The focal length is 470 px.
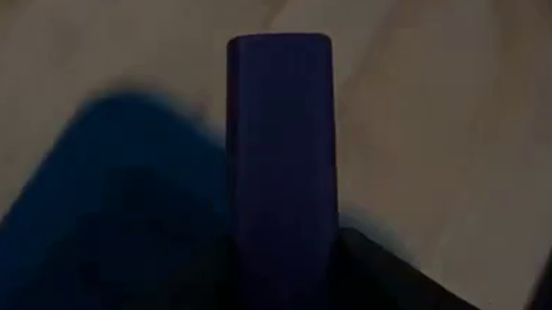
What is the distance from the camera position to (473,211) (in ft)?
0.847

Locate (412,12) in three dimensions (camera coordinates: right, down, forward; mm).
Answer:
(75, -79, 267)

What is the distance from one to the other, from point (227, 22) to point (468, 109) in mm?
142

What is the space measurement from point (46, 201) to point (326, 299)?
10.4 cm

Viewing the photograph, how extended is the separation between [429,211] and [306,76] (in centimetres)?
17.2

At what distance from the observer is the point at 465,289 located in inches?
9.78

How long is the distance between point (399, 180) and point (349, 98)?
50mm

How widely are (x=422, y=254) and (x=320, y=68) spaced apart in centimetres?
17.1

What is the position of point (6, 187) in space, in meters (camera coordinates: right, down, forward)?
(-0.115, 0.014, 0.188)

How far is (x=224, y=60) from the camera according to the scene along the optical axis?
8.97 inches

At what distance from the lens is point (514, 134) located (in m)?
0.275

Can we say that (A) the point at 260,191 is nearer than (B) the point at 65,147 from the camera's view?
Yes

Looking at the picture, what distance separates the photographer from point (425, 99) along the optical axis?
0.854ft

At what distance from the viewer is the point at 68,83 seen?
0.203 m

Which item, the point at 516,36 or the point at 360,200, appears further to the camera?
the point at 516,36

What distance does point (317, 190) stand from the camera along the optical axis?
96 mm

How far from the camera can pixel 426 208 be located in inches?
9.81

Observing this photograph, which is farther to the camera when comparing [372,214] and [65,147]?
[372,214]

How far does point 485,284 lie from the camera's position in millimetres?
253

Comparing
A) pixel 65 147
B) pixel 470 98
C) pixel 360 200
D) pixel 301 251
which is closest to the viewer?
pixel 301 251

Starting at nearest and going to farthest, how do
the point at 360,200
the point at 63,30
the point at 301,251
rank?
the point at 301,251
the point at 63,30
the point at 360,200

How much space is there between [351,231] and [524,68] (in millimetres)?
232

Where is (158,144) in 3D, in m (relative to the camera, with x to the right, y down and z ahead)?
(-0.042, -0.004, 0.163)
